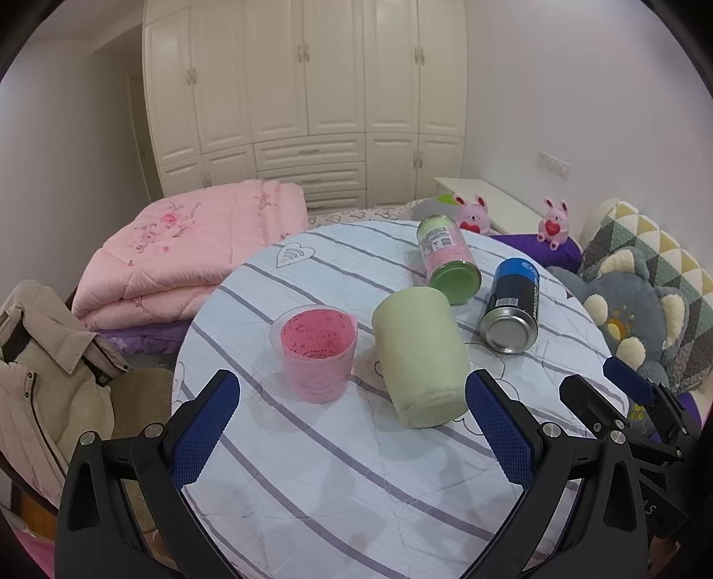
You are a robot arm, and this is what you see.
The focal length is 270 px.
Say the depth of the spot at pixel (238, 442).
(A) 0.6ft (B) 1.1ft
(A)
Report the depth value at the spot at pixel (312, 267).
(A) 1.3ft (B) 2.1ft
(A)
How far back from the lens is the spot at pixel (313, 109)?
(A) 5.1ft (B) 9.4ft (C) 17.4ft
(A)
